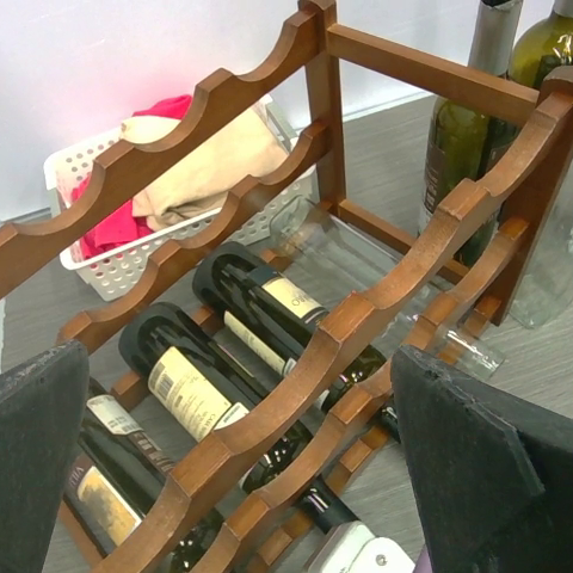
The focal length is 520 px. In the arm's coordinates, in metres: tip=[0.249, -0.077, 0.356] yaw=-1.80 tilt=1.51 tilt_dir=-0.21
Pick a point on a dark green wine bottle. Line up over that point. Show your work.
Dark green wine bottle: at (115, 478)
Going straight down, the gripper lands at: (322, 556)
Error right in the picture ≈ -0.142 m
Error up in the picture ≈ 0.039 m
Picture right, in the arm's axes = (cos(yaw), sin(yaw)) = (cos(-1.80), sin(-1.80)) = (-0.227, -0.974)
Picture up, in the arm's axes = (-sin(yaw), cos(yaw)) = (0.974, -0.227)
Move = error right × picture right + error up × picture up = -0.142 × (-0.227, -0.974) + 0.039 × (0.974, -0.227) = (0.070, 0.129) m
Goal = tip + move = (0.249, -0.077) + (0.070, 0.129) = (0.319, 0.052) m
Length of the move = √(0.070² + 0.129²) = 0.147 m
Lined up before moving (within 0.02 m)? 0.147 ≥ 0.02, so no
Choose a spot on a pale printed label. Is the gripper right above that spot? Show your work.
Pale printed label: at (196, 402)
Going straight down, the gripper lands at: (322, 556)
Error right in the picture ≈ -0.090 m
Error up in the picture ≈ 0.106 m
Picture right, in the arm's axes = (cos(yaw), sin(yaw)) = (cos(-1.80), sin(-1.80)) = (-0.227, -0.974)
Picture up, in the arm's axes = (-sin(yaw), cos(yaw)) = (0.974, -0.227)
Move = error right × picture right + error up × picture up = -0.090 × (-0.227, -0.974) + 0.106 × (0.974, -0.227) = (0.124, 0.064) m
Goal = tip + move = (0.249, -0.077) + (0.124, 0.064) = (0.373, -0.013) m
Length of the move = √(0.124² + 0.064²) = 0.140 m
Lined up (within 0.02 m)? 0.140 ≥ 0.02, so no
